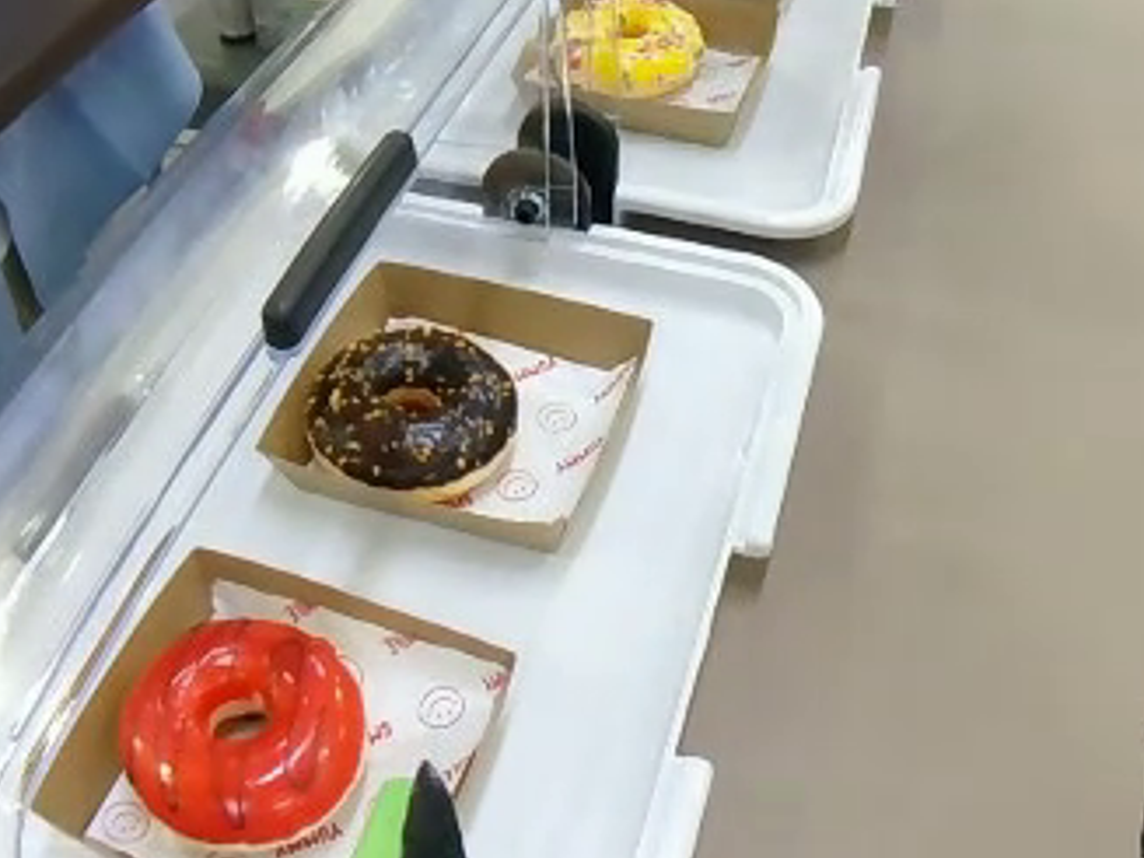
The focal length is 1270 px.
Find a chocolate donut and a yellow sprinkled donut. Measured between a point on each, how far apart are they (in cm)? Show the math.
Chocolate donut: at (407, 414), depth ≈ 55.8 cm
Yellow sprinkled donut: at (634, 47), depth ≈ 79.4 cm
Gap in the image plane ≈ 25.4 cm
Depth gap = 79.4 - 55.8 = 23.6 cm
Straight-line distance = √(gap in the image plane² + depth gap²) = √(25.4² + 23.6²) = 34.7 cm
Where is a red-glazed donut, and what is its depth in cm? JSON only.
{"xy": [246, 723], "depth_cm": 44.8}
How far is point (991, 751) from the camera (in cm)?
51.6
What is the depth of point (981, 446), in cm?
65.7
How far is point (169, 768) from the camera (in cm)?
41.4
